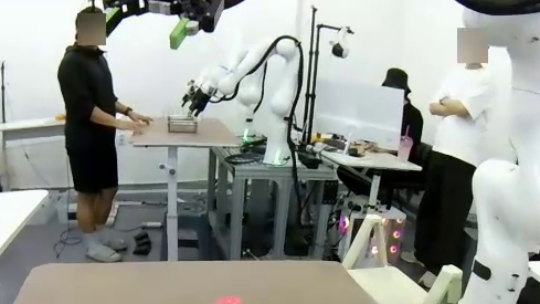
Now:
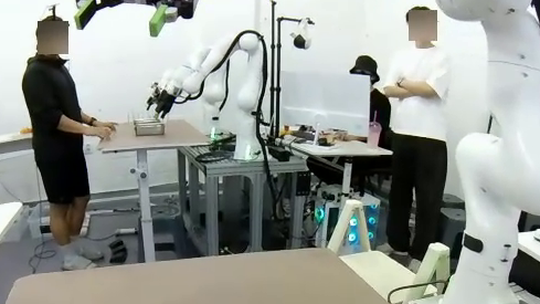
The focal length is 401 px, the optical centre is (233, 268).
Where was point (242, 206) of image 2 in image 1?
[268, 209]
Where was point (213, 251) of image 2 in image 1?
[235, 252]
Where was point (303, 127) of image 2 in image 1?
[334, 136]
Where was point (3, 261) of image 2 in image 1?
[28, 243]
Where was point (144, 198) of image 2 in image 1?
[171, 194]
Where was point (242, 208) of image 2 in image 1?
[268, 211]
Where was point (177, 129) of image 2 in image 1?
[210, 128]
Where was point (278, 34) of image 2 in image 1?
[317, 41]
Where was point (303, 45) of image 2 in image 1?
[340, 54]
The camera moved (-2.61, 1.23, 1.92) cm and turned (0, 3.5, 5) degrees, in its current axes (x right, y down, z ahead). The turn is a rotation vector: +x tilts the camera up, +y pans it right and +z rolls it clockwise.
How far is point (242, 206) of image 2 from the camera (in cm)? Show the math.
Match in image 1: (268, 209)
Lens distortion: small
With the camera's turn undone = (268, 209) rotated by (0, -3.5, -5) degrees = (238, 207)
Disparity in x = 238 − 242 = -4 px, too small to triangulate
Depth ≈ 277.6 cm
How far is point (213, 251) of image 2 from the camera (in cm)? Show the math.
Match in image 1: (235, 252)
Lens distortion: small
With the camera's turn undone = (235, 252) rotated by (0, -3.5, -5) degrees = (209, 253)
Disparity in x = 209 − 213 = -4 px, too small to triangulate
Depth ≈ 238.3 cm
